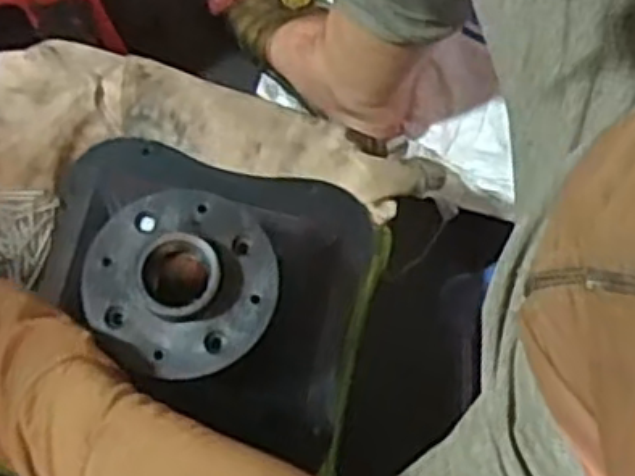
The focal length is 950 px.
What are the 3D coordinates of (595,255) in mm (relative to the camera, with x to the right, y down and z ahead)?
(101, 6, 342)

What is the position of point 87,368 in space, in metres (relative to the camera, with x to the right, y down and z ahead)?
(-0.102, 0.058, 0.422)

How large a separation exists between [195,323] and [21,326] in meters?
0.084

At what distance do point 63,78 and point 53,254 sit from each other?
11.1cm

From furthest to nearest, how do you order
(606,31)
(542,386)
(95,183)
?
1. (95,183)
2. (606,31)
3. (542,386)

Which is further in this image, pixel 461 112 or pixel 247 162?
pixel 461 112

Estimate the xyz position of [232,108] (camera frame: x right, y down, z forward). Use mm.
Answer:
(-52, -79, 582)

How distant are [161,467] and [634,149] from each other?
0.219 meters

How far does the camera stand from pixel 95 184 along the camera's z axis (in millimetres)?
561

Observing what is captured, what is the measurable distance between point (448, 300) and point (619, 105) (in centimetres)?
37.8

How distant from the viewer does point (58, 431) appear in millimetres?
402

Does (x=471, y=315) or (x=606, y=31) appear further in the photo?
(x=471, y=315)

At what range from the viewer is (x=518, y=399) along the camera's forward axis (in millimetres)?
407

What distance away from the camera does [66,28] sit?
0.728 meters

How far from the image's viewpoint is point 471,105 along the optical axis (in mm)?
859

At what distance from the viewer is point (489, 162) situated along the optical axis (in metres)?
0.835

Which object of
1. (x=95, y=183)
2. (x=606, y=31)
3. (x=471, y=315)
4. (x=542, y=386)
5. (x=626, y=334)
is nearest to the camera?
(x=626, y=334)

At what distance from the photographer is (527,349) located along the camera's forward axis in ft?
1.335

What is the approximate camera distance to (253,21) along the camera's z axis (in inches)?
33.27

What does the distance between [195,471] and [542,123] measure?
0.835ft

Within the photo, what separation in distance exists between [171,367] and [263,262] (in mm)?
70

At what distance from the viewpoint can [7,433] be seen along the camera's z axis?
0.406m

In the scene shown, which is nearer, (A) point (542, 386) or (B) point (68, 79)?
(A) point (542, 386)
